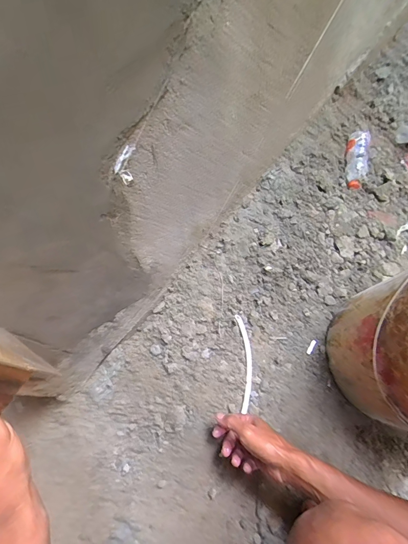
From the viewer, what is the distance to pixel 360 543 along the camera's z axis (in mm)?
252

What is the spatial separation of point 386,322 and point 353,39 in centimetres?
64.1

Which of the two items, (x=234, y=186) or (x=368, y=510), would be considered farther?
(x=234, y=186)

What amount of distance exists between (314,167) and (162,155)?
0.483 m

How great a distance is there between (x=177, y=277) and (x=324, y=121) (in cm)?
53.3

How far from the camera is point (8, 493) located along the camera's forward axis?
0.238 m

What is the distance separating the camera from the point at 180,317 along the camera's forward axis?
0.638 metres

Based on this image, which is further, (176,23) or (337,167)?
(337,167)

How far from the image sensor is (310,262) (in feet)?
2.335

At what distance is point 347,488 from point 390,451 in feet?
0.760

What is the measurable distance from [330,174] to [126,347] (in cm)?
59.7

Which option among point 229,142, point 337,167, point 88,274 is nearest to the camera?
point 88,274

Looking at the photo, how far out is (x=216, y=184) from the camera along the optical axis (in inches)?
22.57

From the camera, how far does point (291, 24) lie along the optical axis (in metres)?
0.464

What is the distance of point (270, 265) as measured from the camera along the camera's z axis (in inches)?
26.98

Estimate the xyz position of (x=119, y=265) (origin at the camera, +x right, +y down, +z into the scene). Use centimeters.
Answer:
(-11.8, -1.0, 46.5)

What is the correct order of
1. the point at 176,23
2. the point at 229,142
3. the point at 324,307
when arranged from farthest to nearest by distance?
the point at 324,307
the point at 229,142
the point at 176,23

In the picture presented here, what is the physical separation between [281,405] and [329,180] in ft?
1.647

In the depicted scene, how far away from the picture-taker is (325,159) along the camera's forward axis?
78.1 centimetres

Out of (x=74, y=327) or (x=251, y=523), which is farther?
(x=251, y=523)

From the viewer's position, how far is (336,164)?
0.795 meters

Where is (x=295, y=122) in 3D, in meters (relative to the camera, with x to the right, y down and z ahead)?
(0.207, -0.336, 0.747)

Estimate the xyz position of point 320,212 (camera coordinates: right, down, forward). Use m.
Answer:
(0.261, -0.133, 0.742)
